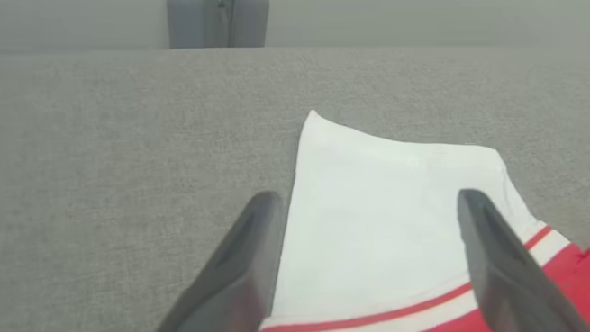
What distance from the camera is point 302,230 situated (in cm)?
20.3

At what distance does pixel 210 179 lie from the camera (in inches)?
8.60

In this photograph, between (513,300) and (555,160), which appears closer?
(513,300)

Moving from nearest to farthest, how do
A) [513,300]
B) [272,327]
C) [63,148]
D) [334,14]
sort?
[513,300]
[272,327]
[63,148]
[334,14]

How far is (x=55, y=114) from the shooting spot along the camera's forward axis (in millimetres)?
233

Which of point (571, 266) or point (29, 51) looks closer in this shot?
point (571, 266)

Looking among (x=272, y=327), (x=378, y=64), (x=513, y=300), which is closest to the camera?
(x=513, y=300)

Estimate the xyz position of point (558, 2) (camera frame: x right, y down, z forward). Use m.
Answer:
(0.431, -0.274, 0.666)

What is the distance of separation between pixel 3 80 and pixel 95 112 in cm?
5.0

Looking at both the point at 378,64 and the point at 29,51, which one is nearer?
the point at 378,64

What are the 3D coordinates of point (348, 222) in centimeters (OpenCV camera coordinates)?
(2.5, 2.7, 20.7)

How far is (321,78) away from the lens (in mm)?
283

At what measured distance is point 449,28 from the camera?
0.668 metres

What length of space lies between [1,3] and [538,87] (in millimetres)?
514

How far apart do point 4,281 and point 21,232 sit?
0.021 metres

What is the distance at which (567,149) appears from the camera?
0.273 meters

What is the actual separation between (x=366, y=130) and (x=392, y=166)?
3.4 centimetres

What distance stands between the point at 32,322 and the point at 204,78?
148mm

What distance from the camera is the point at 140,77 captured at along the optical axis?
0.855 feet

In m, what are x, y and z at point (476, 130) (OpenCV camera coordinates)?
(0.117, -0.024, 0.272)

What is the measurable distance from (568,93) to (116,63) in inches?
12.56

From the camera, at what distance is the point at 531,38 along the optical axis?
28.11 inches

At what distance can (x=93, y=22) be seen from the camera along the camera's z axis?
1.730ft
